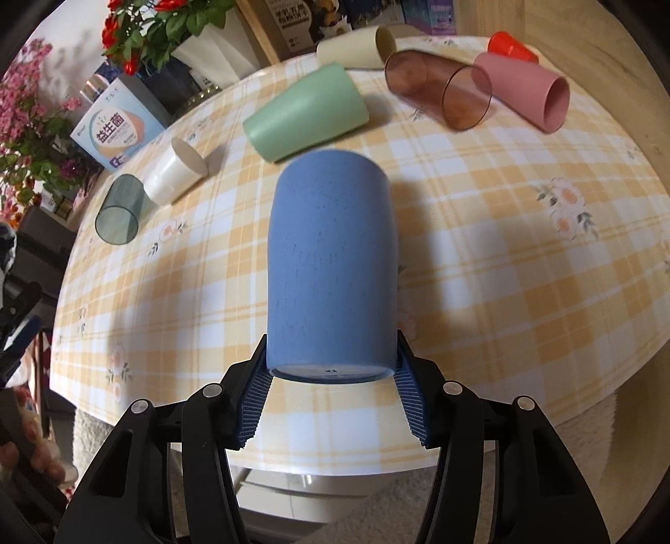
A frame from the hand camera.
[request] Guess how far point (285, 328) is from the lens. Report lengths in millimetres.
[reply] 93 millimeters
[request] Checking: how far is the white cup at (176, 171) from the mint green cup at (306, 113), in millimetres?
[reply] 157 millimeters
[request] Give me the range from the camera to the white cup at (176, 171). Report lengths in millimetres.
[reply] 230 millimeters
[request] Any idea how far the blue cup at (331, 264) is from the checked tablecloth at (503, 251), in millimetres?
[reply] 124 millimeters
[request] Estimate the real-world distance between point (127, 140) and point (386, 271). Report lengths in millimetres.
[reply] 795 millimeters
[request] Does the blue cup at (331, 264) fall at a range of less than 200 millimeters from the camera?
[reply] yes
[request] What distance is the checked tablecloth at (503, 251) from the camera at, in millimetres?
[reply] 143 millimeters
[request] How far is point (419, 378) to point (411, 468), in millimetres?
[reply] 80 millimeters
